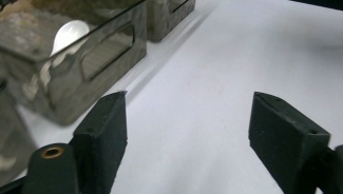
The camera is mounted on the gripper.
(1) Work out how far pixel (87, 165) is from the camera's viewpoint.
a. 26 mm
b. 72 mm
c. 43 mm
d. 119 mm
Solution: b. 72 mm
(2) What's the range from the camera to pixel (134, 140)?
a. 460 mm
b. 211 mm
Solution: b. 211 mm
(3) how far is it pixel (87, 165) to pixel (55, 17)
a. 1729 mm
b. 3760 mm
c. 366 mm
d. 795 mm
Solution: c. 366 mm
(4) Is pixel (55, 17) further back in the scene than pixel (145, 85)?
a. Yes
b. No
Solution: a. Yes
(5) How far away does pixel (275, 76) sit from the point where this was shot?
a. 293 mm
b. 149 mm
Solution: a. 293 mm
